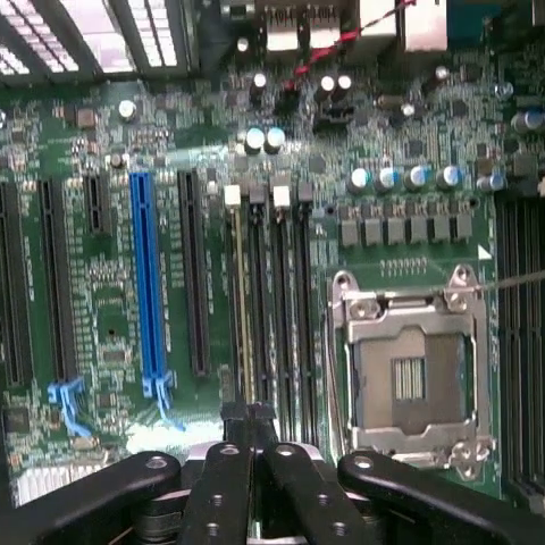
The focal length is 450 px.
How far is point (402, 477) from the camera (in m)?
0.094
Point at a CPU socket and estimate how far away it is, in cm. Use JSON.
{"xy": [416, 343], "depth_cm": 20.7}
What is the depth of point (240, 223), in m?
0.198
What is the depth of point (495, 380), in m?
0.211
